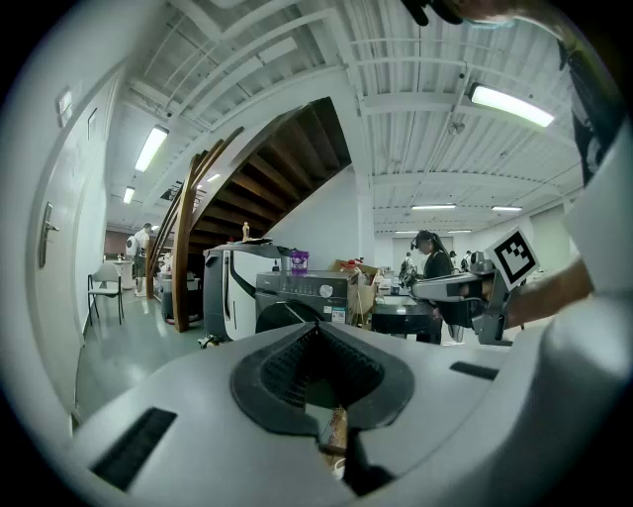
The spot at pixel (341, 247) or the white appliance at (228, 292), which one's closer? The white appliance at (228, 292) is nearer the lens.
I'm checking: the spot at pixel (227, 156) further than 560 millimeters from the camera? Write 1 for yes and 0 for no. 1
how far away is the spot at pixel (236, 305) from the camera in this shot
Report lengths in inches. About 43.3 inches.
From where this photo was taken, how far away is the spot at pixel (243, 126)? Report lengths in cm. It's about 126.8 centimeters away.
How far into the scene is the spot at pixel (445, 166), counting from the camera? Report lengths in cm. The spot at pixel (445, 166) sits about 203.0 centimeters away.
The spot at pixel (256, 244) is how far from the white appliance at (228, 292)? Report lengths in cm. About 49.5 centimeters.
